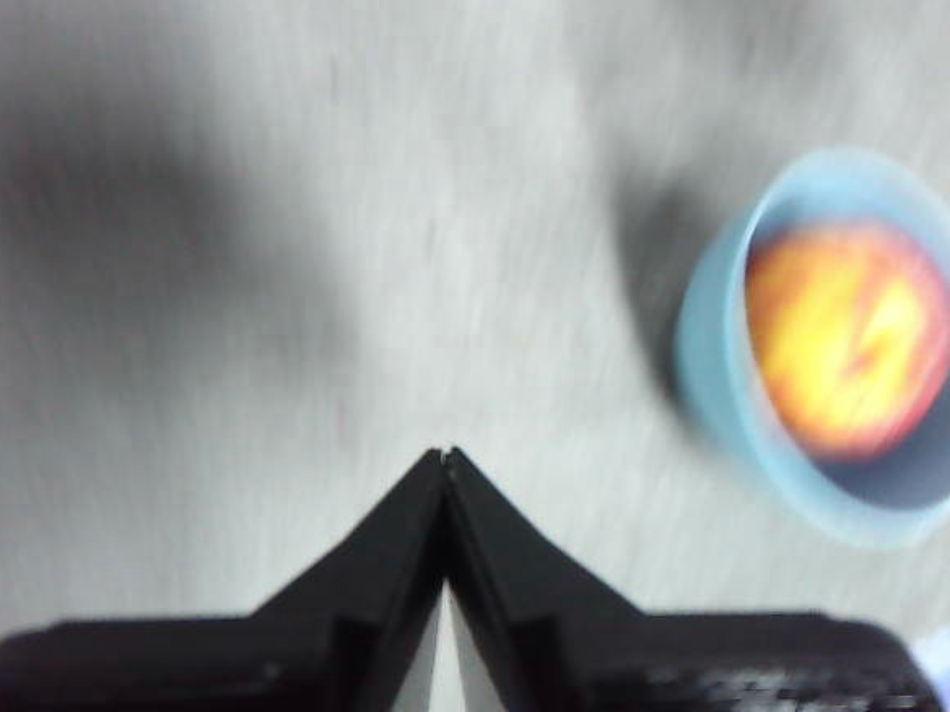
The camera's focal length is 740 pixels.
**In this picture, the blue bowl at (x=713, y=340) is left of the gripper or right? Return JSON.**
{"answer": "right"}

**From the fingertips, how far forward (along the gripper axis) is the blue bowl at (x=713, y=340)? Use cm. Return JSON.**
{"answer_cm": 10.0}

